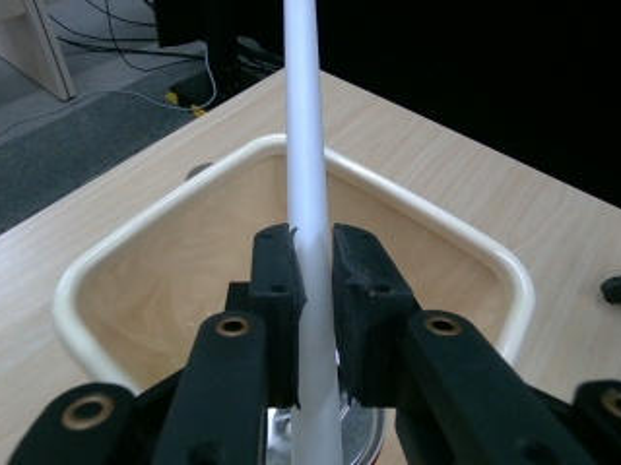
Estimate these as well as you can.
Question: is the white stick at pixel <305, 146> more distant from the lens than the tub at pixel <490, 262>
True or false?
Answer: false

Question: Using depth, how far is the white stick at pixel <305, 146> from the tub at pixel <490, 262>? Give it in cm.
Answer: about 11.6 cm

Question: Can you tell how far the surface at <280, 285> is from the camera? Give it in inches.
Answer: about 3.2 in

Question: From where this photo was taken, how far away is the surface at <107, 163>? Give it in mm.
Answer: about 1294 mm

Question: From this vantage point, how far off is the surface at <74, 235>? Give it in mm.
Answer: about 353 mm

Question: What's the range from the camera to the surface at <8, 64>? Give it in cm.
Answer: about 158.1 cm

